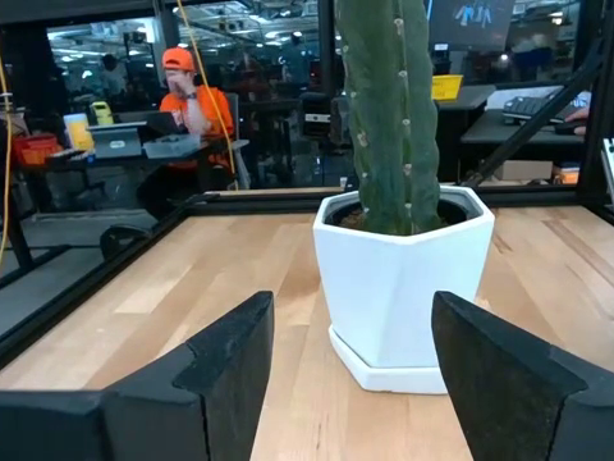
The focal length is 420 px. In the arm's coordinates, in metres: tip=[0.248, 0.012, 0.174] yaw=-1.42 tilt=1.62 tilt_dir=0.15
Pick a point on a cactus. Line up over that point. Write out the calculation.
Cactus: pixel (381, 24)
Spot straight below the gripper: below the image
Error right in the image ≈ 0.038 m
Error up in the image ≈ 0.199 m
Image right, in the arm's axes = (cos(yaw), sin(yaw)) = (cos(-1.42), sin(-1.42)) = (0.150, -0.989)
Image up, in the arm's axes = (-sin(yaw), cos(yaw)) = (0.989, 0.150)
Move = error right * image right + error up * image up = 0.038 * (0.150, -0.989) + 0.199 * (0.989, 0.150) = (0.203, -0.008) m
Goal = tip + move = (0.248, 0.012) + (0.203, -0.008) = (0.451, 0.004) m
Length of the move = sqrt(0.203^2 + (-0.008)^2) = 0.203 m
Lined up before moving (within 0.02 m)? 0.203 >= 0.02, so no
